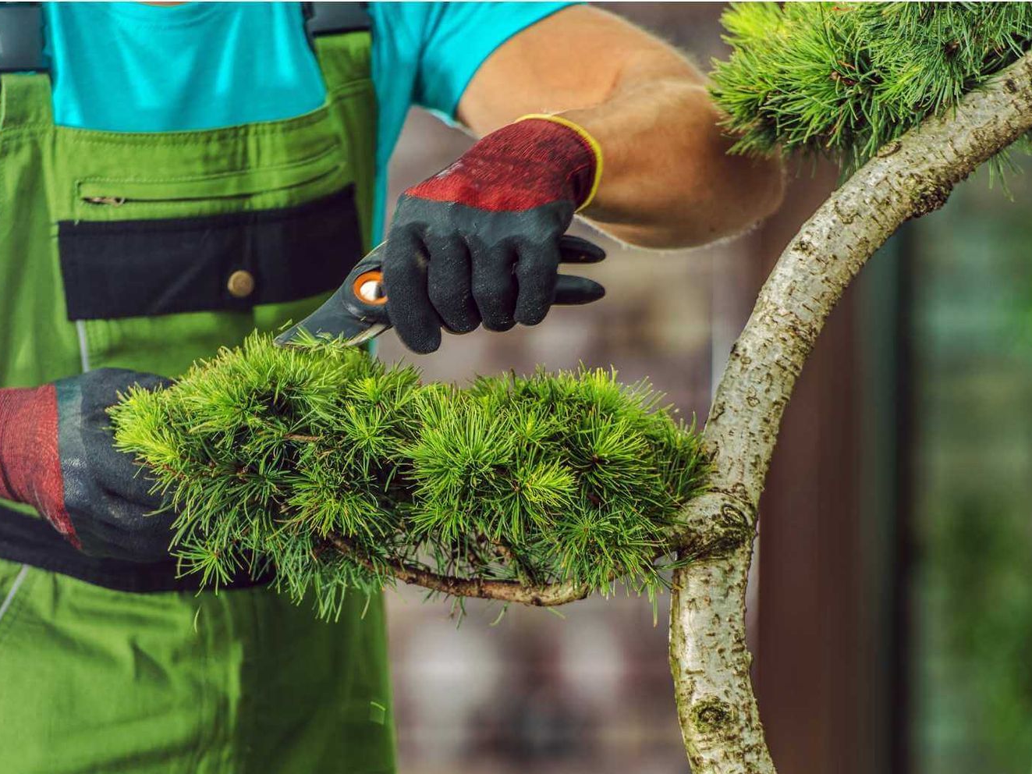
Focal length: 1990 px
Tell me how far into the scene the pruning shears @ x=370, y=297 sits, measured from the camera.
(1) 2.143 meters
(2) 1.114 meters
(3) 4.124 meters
2
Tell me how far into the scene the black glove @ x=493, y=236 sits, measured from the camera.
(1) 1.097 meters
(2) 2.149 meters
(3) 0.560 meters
1
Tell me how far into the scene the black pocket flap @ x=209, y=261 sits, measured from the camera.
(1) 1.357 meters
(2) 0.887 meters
1
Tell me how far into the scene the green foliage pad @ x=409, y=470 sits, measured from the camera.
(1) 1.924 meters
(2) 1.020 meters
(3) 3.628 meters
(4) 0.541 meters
2
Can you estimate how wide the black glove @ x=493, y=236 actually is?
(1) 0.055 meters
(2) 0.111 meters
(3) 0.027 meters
2
